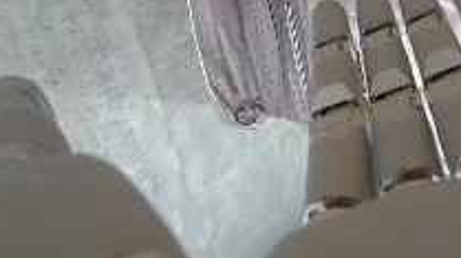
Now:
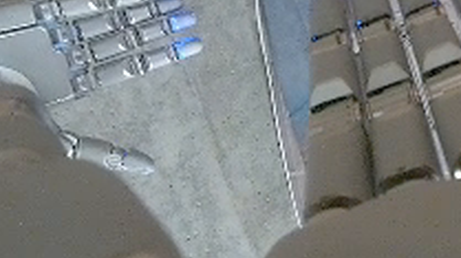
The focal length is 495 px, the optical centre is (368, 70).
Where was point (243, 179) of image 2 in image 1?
out of view
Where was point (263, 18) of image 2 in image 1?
out of view
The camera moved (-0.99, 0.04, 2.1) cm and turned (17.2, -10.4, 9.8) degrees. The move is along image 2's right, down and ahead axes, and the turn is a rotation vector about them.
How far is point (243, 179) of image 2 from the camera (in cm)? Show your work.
Match in image 1: out of view, so can't triangulate
Depth ≈ 102.4 cm
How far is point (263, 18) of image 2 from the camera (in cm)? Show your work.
Match in image 1: out of view, so can't triangulate
Depth ≈ 103.5 cm
